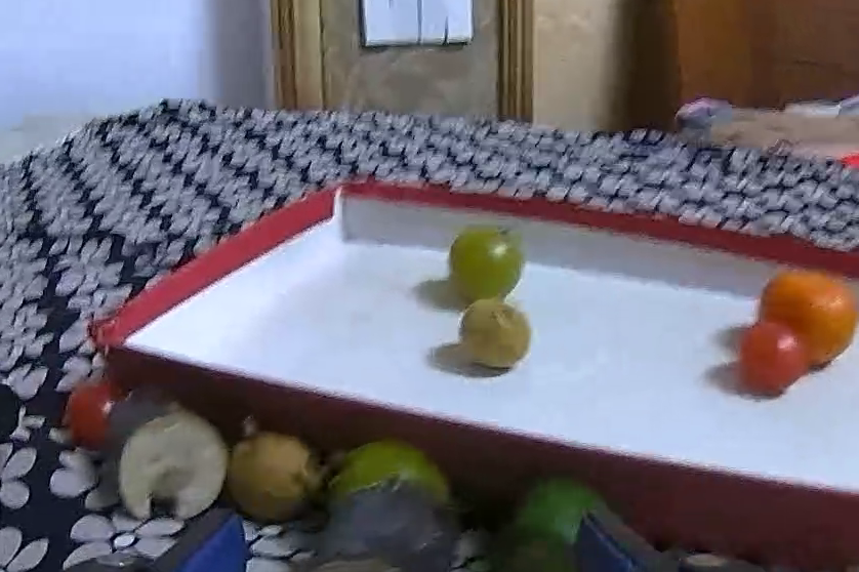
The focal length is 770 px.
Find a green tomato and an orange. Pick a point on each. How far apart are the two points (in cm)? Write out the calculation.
Green tomato: at (486, 259), depth ≈ 33.8 cm
Orange: at (817, 305), depth ≈ 27.8 cm
Offset in the image plane ≈ 13.2 cm
Depth offset = 33.8 - 27.8 = 6.0 cm
Distance = sqrt(offset in the image plane^2 + depth offset^2) = sqrt(13.2^2 + 6.0^2) = 14.5 cm
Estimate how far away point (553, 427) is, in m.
0.265
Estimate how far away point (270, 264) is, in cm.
36.5
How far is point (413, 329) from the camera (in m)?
0.333
